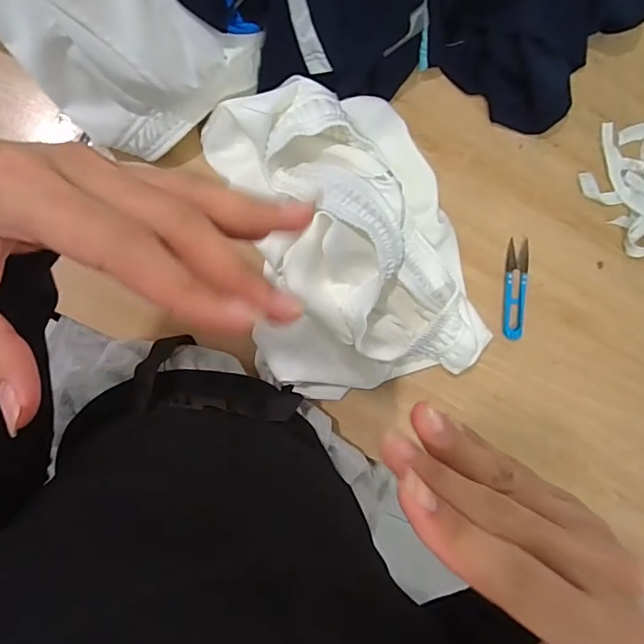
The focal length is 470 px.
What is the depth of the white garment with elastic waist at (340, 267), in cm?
48.7
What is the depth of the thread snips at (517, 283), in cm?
56.8
